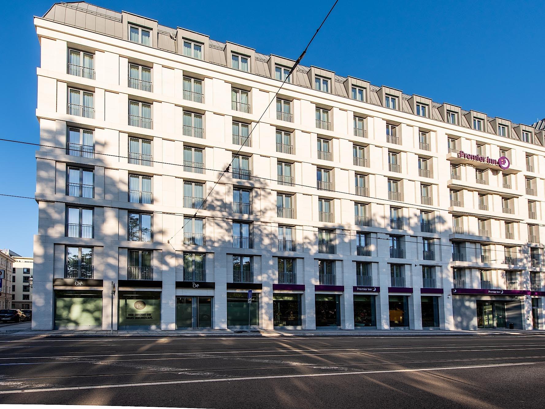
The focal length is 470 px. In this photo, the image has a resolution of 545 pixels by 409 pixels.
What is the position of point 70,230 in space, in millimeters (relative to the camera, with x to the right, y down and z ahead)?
(-13487, 1760, 31531)

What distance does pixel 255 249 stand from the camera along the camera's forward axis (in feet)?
121

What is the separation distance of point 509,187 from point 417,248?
15777mm

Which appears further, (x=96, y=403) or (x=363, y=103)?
(x=363, y=103)

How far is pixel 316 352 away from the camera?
62.8ft

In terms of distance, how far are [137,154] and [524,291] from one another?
40.6m

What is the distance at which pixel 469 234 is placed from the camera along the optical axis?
46906 mm

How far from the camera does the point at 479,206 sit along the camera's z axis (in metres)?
49.2

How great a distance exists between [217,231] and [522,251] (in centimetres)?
3419

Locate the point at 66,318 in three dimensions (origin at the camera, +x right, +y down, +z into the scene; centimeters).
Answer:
(-1342, 744, 3072)

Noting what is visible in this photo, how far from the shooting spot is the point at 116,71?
3394 cm

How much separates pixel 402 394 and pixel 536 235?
4889 cm

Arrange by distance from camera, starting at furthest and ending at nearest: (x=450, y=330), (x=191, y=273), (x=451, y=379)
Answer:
(x=450, y=330) → (x=191, y=273) → (x=451, y=379)

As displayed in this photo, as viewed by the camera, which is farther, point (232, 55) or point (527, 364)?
point (232, 55)

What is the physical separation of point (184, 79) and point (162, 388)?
2992 cm

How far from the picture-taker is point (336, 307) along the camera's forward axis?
131 ft

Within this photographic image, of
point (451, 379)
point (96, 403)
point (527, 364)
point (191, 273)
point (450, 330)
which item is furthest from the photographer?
point (450, 330)

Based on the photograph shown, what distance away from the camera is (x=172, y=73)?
118ft

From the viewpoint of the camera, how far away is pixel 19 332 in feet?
91.0

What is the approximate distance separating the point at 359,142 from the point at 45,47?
26.3 meters

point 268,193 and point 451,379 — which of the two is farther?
point 268,193

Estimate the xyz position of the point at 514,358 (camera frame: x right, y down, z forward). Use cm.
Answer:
(981, 626, 1919)

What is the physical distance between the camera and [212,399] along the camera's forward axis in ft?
32.6
